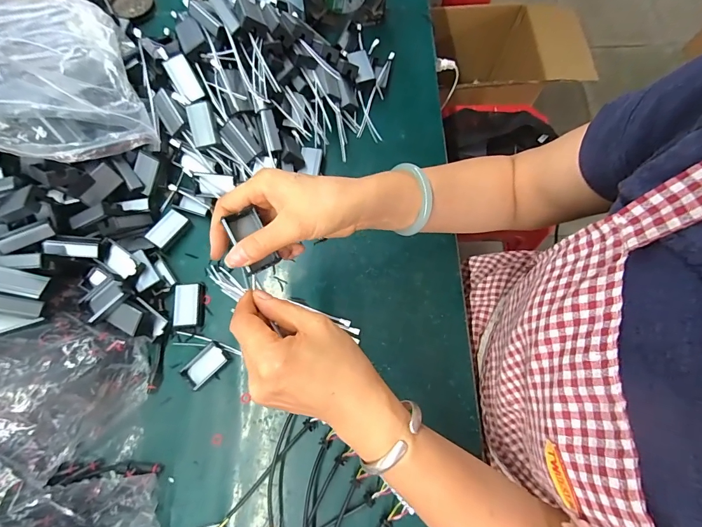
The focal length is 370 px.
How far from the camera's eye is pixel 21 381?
1.140ft

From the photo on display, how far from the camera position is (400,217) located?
0.343 metres

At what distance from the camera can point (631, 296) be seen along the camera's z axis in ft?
0.738

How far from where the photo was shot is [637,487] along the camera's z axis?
0.188 meters

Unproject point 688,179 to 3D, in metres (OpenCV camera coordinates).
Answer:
(0.189, -0.047, 0.205)

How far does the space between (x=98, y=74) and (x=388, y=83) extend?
372 mm

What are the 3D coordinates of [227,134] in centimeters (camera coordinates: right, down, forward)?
(-15.3, -16.0, 45.5)

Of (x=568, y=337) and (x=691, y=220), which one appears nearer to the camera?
(x=691, y=220)

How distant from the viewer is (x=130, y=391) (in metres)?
0.417

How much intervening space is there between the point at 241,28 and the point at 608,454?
52.3 cm

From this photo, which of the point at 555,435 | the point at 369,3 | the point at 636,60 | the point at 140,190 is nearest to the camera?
the point at 555,435

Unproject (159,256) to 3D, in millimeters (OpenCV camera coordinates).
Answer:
(-242, -8, 464)

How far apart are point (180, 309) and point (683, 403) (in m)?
0.451

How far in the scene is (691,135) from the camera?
209mm

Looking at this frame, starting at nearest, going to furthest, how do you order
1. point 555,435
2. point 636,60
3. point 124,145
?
point 555,435
point 124,145
point 636,60

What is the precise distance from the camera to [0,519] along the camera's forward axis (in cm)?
31.6

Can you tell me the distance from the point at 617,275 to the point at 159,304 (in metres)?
0.459

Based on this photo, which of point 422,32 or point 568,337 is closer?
point 568,337

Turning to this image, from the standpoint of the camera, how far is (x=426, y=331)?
1.435 feet

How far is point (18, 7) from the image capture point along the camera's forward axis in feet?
1.401

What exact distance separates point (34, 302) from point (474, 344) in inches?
19.21

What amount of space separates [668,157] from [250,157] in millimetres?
406

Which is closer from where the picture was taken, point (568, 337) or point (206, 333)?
point (568, 337)
